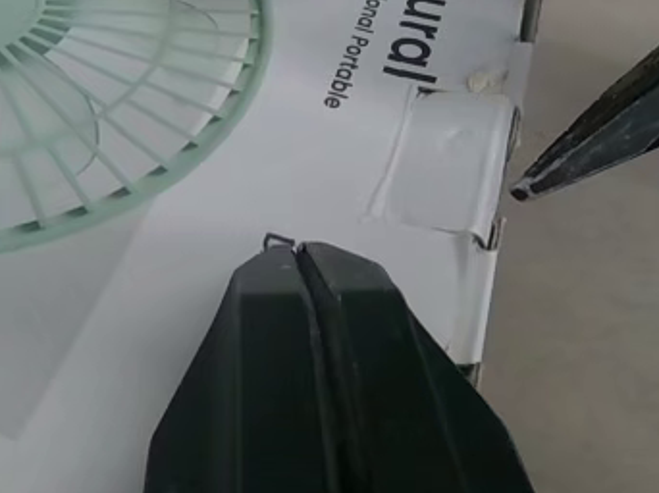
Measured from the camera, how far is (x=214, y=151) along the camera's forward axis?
0.379ft

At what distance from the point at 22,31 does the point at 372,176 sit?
64 mm

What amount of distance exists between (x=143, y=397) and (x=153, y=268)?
1.9cm

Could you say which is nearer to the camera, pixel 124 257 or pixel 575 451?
pixel 124 257

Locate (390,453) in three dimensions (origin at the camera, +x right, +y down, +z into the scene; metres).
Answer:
(0.005, 0.017, 0.062)

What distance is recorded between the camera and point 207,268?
0.103m

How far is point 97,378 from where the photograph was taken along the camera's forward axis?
3.48 inches

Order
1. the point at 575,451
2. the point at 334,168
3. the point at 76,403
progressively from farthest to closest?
the point at 575,451, the point at 334,168, the point at 76,403

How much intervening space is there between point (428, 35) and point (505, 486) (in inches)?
3.72

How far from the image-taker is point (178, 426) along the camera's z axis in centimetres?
7.2

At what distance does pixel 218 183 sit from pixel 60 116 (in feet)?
0.091

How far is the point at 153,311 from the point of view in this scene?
0.096m

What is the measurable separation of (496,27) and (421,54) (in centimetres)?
1.7

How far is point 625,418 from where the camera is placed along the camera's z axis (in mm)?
182

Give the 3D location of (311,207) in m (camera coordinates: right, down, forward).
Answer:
(-0.003, -0.006, 0.112)

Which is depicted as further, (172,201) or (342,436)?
(172,201)

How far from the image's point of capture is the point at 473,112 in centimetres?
12.7

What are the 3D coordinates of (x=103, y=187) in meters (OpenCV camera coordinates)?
(-0.033, -0.009, 0.108)

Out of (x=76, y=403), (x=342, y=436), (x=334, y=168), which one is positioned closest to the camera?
(x=342, y=436)

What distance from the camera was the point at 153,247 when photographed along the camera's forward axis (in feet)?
0.337

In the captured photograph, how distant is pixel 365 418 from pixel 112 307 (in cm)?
4.3

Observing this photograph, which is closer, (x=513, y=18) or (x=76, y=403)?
(x=76, y=403)

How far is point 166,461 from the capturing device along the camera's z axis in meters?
0.069
